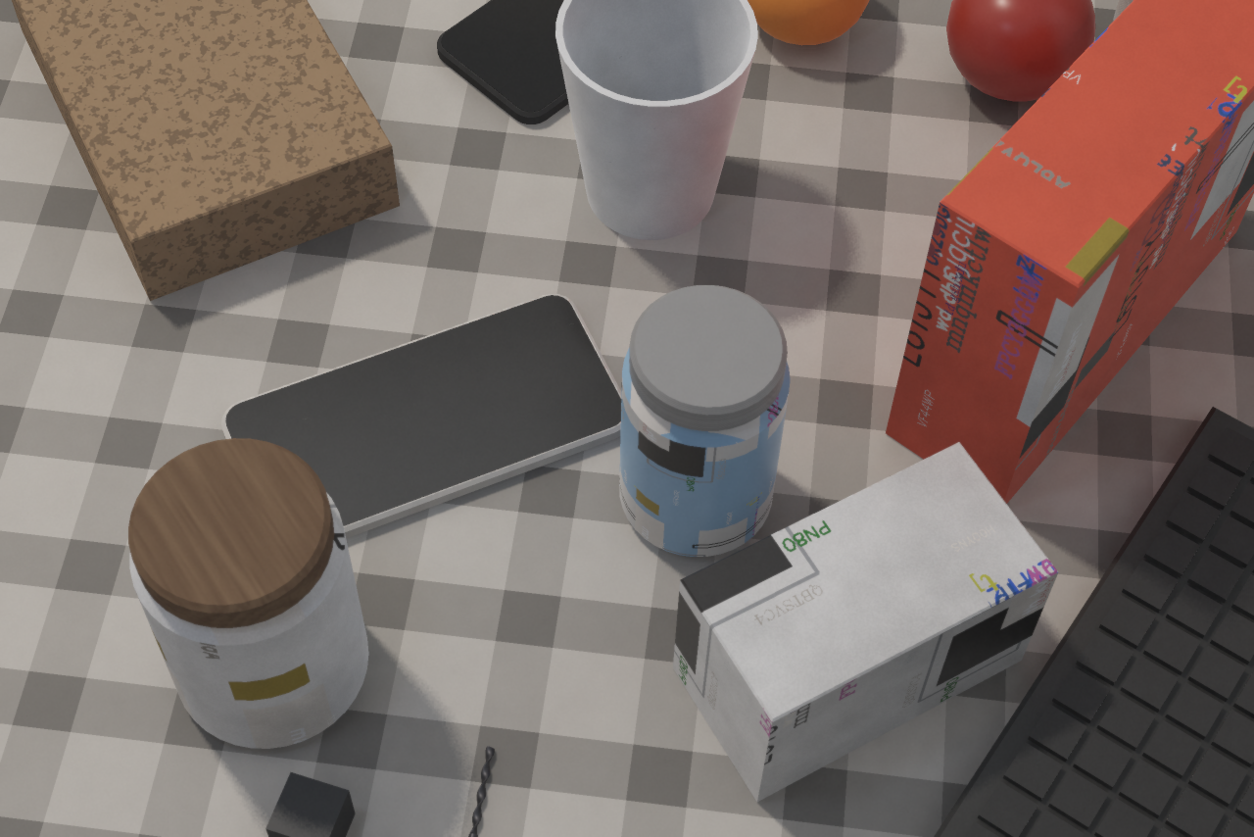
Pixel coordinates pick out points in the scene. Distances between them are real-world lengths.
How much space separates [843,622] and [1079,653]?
0.117 meters

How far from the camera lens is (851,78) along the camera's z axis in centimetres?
93.5

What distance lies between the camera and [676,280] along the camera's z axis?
869 mm

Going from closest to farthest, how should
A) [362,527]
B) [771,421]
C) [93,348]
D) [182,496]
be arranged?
[182,496]
[771,421]
[362,527]
[93,348]

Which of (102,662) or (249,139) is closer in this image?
(102,662)

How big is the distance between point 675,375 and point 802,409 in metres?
0.136

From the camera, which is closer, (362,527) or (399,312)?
(362,527)

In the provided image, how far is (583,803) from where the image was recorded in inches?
29.04

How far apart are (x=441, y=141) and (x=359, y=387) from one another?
14.4cm

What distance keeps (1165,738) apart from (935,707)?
86mm

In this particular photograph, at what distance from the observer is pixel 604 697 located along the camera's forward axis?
2.497 ft

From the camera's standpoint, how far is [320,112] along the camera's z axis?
0.862 m

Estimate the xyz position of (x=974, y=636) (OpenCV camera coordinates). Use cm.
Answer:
(12.6, 7.9, 71.8)

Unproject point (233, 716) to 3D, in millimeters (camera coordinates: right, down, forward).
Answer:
(-143, 108, 718)

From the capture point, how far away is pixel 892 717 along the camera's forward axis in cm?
74.3

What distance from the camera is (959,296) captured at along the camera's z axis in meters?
0.728

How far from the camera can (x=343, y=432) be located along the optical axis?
0.814 meters
